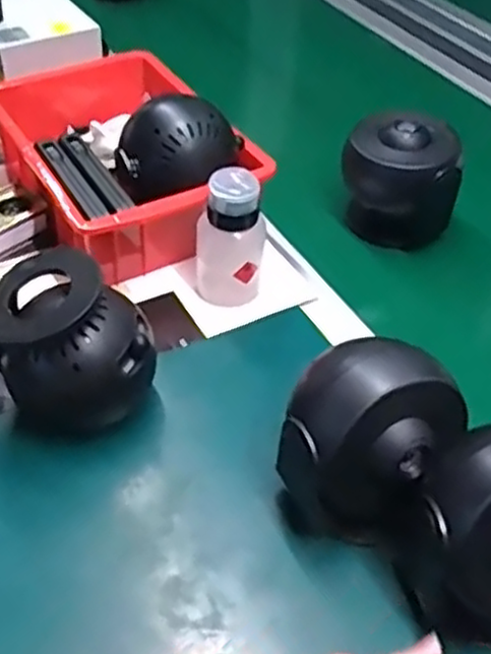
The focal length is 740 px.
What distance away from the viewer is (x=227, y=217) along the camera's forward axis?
1.994ft

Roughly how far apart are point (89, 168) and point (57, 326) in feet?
0.83

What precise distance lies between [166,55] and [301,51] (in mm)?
247

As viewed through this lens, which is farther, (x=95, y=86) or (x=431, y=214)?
(x=95, y=86)

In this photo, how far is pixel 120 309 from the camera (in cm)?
54.0

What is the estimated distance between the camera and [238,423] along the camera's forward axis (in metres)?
0.58

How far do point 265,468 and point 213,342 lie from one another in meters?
0.13

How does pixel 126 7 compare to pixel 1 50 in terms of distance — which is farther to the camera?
pixel 126 7

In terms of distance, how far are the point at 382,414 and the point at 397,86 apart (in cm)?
96.8

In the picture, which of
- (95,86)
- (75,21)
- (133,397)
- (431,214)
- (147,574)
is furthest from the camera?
(75,21)

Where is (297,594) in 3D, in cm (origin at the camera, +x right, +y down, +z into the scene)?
(3.3, 17.6, 50.4)

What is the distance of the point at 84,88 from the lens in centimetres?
81.3

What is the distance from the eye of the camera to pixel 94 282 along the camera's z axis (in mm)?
506

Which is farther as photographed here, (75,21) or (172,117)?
(75,21)

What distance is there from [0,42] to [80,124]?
0.12m

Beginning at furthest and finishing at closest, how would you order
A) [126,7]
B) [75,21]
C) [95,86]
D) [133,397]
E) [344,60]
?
[344,60] > [126,7] > [75,21] > [95,86] > [133,397]

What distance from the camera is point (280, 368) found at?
0.62 metres

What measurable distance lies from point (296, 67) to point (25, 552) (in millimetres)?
1091

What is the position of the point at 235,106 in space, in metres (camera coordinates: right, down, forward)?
(-0.021, -0.447, 1.477)

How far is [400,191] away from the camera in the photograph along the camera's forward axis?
716 millimetres

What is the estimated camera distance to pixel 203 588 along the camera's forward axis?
498 mm

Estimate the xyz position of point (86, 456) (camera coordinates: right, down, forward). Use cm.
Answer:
(-11.9, 9.7, 55.7)

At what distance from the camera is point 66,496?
0.54 metres
